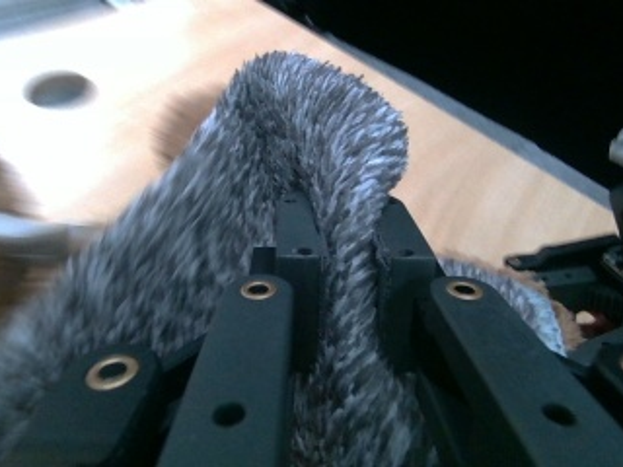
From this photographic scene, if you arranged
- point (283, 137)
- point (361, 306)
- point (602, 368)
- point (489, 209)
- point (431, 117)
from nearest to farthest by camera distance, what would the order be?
point (602, 368)
point (361, 306)
point (283, 137)
point (489, 209)
point (431, 117)

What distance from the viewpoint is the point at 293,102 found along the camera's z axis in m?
0.12

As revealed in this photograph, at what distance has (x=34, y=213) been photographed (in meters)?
0.26

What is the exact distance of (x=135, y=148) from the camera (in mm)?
310

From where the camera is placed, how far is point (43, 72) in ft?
1.12

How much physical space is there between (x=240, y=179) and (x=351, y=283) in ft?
0.18

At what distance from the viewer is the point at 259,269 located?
0.09 meters

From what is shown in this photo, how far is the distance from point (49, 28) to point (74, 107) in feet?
0.39

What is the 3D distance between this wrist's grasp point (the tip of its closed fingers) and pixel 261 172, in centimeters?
3.1

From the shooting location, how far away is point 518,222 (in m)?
0.33

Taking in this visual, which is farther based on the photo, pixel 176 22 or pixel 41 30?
pixel 176 22

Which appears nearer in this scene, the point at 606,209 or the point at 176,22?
the point at 606,209

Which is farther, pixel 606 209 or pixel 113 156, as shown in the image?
pixel 606 209

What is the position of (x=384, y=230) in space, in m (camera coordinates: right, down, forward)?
(0.016, -0.001, 0.094)

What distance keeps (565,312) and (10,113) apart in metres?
0.38

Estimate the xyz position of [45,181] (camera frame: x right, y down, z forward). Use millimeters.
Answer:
(-176, -34, 278)

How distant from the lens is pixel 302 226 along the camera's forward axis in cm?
9.5

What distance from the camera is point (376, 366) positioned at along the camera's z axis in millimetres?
84

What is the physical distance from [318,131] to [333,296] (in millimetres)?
46

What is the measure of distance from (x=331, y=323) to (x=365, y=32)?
0.57m

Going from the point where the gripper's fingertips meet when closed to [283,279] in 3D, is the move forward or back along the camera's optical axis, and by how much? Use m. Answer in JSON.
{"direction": "back", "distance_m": 0.023}

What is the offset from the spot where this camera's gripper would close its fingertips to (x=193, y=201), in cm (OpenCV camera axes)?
(-3.8, -0.5, 1.4)

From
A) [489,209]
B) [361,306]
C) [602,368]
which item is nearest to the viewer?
[602,368]

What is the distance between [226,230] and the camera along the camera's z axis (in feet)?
0.39

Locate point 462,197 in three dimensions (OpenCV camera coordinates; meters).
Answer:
(0.121, -0.029, 0.339)

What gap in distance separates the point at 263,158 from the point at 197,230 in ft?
0.10

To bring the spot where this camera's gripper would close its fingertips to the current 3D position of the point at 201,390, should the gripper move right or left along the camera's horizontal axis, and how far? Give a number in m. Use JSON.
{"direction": "left", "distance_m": 0.019}
